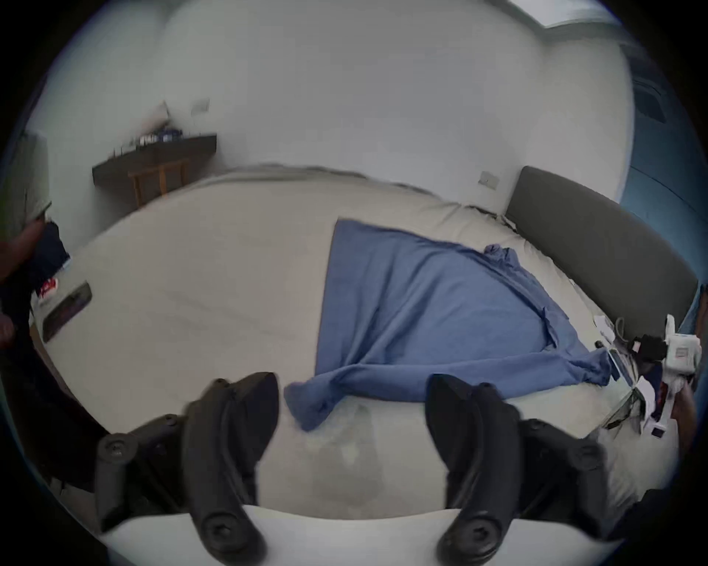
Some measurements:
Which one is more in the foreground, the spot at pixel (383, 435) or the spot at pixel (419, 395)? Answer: spot at pixel (383, 435)
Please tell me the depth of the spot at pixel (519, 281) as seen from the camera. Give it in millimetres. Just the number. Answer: 475
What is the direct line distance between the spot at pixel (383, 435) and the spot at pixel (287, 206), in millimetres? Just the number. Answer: 613
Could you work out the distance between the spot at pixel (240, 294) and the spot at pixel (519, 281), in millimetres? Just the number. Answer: 664
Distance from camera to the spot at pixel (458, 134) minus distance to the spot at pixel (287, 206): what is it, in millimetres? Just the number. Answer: 462
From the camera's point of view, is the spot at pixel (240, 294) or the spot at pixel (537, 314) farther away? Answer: spot at pixel (537, 314)
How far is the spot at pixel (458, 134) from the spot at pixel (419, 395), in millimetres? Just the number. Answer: 1532
